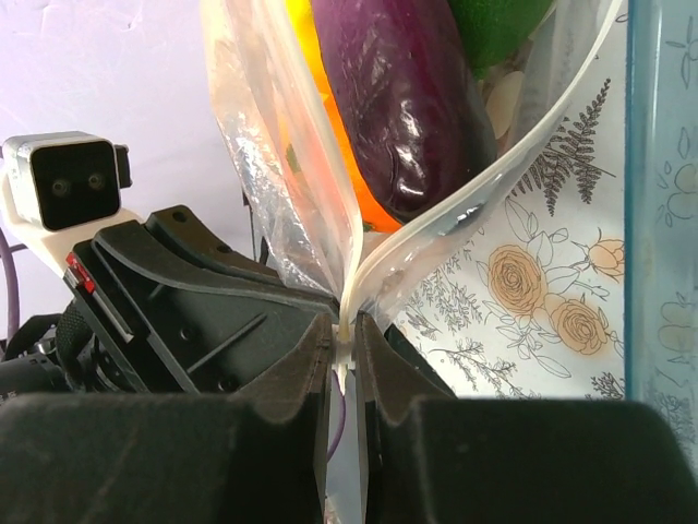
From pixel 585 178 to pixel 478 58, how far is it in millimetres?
72

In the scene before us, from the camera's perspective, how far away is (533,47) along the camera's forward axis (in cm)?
17.8

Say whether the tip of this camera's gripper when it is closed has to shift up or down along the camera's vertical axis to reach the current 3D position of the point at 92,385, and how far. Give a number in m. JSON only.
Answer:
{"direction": "down", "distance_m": 0.046}

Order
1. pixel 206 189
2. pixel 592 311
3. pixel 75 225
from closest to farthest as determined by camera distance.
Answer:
pixel 592 311 < pixel 75 225 < pixel 206 189

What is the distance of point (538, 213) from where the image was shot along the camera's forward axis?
20.8cm

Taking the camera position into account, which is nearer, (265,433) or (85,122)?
(265,433)

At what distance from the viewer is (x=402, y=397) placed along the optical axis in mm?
76

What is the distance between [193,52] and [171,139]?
0.119 metres

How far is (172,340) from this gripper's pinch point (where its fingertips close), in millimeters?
81

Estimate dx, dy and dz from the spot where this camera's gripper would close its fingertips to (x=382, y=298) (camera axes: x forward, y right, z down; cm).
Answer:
(0.2, 1.3, -0.8)

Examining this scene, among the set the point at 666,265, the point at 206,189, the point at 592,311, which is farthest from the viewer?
the point at 206,189

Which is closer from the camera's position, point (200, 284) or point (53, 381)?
point (200, 284)

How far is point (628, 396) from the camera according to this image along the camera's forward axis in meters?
0.186

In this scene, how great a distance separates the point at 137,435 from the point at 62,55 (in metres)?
0.606

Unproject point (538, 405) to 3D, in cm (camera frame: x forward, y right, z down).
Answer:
(3.3, 1.5, 1.1)

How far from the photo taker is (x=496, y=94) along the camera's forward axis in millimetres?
191

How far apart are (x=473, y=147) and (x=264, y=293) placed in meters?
0.092

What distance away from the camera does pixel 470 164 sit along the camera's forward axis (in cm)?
13.4

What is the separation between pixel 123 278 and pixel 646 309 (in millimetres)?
221

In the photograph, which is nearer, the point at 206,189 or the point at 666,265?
the point at 666,265

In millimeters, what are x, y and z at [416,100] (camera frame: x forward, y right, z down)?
(128, 20, -49)

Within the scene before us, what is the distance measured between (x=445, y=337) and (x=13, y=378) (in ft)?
0.829

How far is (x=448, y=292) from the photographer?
0.941 feet

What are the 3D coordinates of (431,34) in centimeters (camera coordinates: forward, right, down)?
(12.6, 2.4, -6.9)

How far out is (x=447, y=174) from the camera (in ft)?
0.433

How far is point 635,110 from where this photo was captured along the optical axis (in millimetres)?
158

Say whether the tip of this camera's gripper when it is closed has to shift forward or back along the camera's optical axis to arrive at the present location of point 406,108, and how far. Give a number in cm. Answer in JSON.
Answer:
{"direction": "back", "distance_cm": 2.0}
